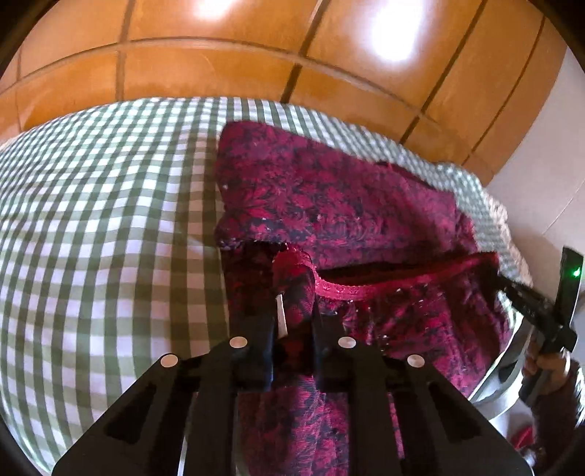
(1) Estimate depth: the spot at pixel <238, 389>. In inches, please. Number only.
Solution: 2.5
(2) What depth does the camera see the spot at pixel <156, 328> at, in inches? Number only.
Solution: 5.0
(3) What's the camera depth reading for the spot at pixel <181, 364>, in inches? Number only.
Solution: 2.5
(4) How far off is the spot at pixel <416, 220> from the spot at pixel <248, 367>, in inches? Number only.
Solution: 9.5
